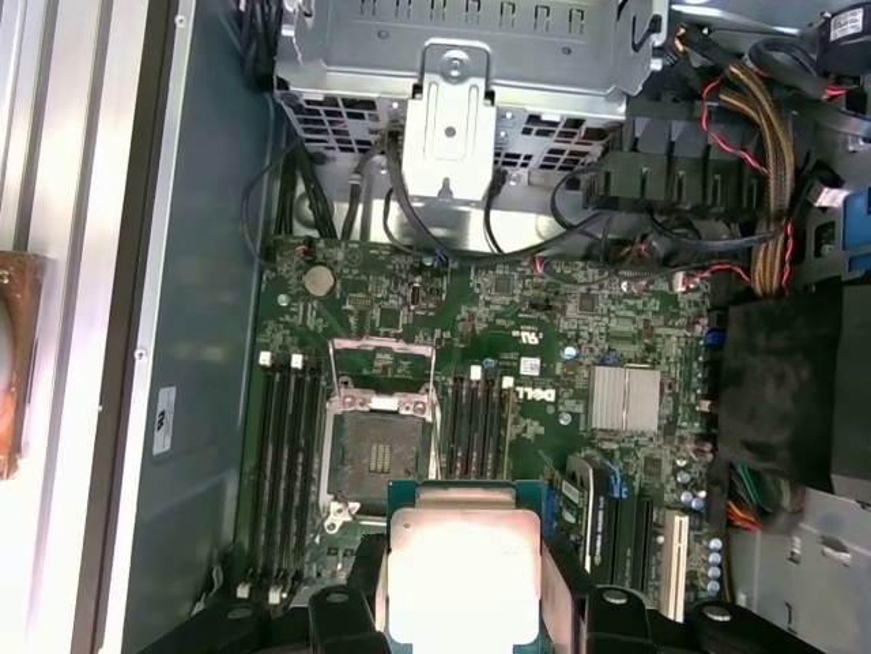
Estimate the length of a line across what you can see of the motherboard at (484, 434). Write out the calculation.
True span ~ 30.2 cm
Edge pixels: (246, 418), (699, 450)
Span in pixels = sqrt((699 - 246)**2 + (450 - 418)**2) = 454 px
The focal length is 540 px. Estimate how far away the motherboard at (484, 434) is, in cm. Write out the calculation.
Distance = focal length * true span / span in pixels = 540 * 30.2 / 454 = 35.9 cm
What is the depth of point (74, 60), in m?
0.394
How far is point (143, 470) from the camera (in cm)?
21.6
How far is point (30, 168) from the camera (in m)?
0.388
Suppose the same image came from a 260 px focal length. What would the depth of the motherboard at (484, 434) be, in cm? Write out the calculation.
Distance = focal length * true span / span in pixels = 260 * 30.2 / 454 = 17.3 cm
